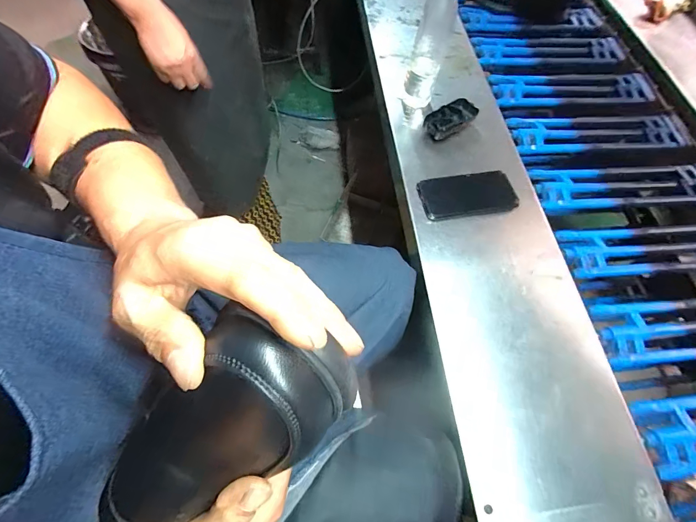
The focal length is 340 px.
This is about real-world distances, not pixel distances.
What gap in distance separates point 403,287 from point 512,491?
0.271 m

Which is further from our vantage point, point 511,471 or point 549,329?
point 549,329

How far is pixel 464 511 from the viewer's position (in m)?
0.400

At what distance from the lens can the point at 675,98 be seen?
0.863 m

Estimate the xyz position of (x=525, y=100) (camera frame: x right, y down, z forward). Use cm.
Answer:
(42.8, -38.6, 82.4)

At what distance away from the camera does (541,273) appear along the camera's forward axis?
54.4 cm

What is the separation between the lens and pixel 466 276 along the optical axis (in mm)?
525

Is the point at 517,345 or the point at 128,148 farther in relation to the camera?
the point at 517,345

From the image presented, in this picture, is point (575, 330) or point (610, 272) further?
point (610, 272)

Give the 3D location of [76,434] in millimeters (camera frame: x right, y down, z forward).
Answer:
(-158, 101, 199)

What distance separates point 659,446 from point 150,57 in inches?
39.26

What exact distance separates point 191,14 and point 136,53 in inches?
10.35

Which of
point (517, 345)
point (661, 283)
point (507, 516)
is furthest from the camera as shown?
point (661, 283)

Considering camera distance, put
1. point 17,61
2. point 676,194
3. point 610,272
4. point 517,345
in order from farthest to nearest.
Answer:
point 676,194 → point 610,272 → point 517,345 → point 17,61

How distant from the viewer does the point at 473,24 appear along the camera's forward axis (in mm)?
976

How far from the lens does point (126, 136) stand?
0.281 m

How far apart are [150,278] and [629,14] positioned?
4.804 ft

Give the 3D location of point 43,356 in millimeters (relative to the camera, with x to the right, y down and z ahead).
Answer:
(-161, 51, 180)

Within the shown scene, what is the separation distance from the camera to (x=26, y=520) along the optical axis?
182mm

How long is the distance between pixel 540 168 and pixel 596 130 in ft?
0.685

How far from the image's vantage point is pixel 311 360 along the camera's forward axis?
0.501 ft

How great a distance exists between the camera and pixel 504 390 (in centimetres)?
44.7

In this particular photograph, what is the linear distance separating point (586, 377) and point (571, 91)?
0.738 metres
